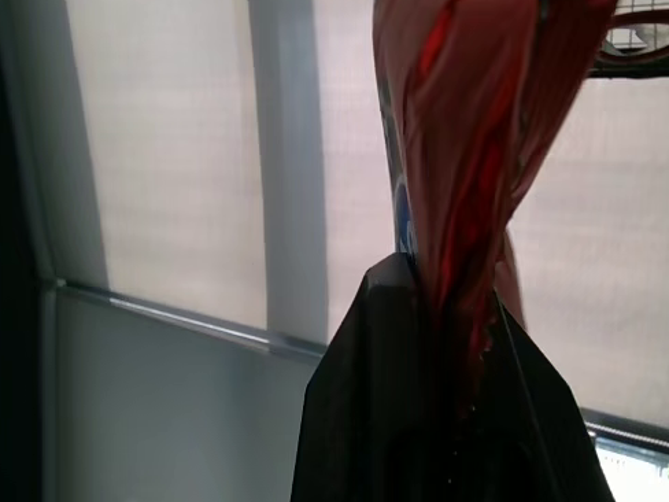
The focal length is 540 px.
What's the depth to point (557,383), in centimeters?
around 6.8 cm
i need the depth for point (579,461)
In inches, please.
around 2.4 in
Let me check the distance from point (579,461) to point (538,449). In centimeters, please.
around 0.5 cm
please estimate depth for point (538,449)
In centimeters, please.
around 6.2 cm
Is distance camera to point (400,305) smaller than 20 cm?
yes
